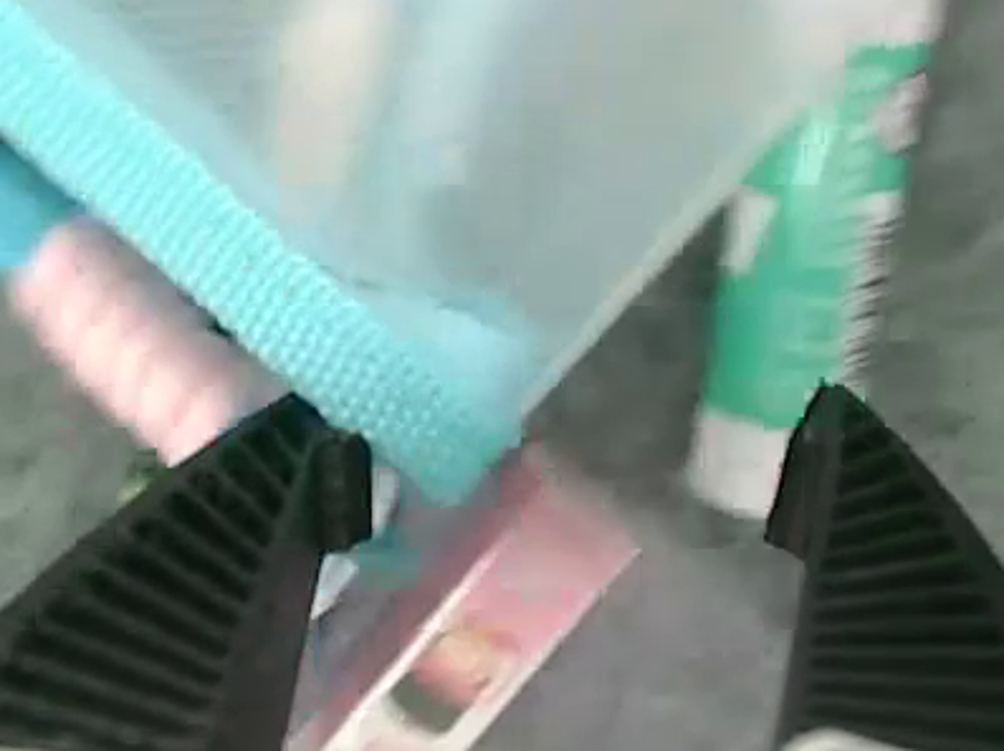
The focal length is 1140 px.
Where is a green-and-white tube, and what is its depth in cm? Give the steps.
Pixel: (813, 213)
Endpoints: (755, 167), (901, 194)
Apparent span = sqrt((901 - 755)^2 + (194 - 167)^2) = 148 px
Actual span: about 1.8 cm
Distance from the camera = focal length * actual span / apparent span = 1140 * 1.8 / 148 = 13.9 cm
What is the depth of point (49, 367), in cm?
15.9
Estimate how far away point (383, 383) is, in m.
0.129
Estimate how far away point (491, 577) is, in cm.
15.0
